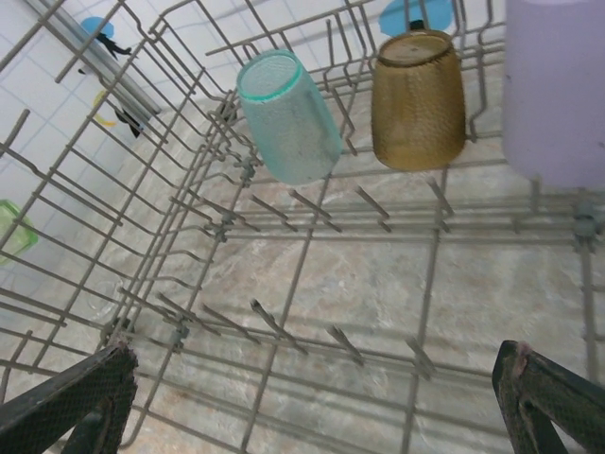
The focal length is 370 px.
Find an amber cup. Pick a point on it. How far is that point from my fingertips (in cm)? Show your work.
Where the fingertips would meet: pixel (314, 362), depth ≈ 9.5 cm
Amber cup: pixel (418, 99), depth ≈ 24.4 cm
Ahead = object depth - fingertip depth = 24.4 - 9.5 = 14.9 cm
Right of the fingertips ≈ 7.2 cm
Down from the fingertips ≈ -11.9 cm
Distance = √(ahead² + right² + down²) = √(14.9² + 7.2² + (-11.9)²) = 20.4 cm
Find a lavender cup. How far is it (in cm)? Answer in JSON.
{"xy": [553, 90], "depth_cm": 18.4}
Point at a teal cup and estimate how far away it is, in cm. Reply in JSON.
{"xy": [288, 117], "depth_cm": 28.7}
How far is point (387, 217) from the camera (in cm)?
33.7
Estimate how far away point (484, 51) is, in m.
0.376
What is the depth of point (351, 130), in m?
0.423
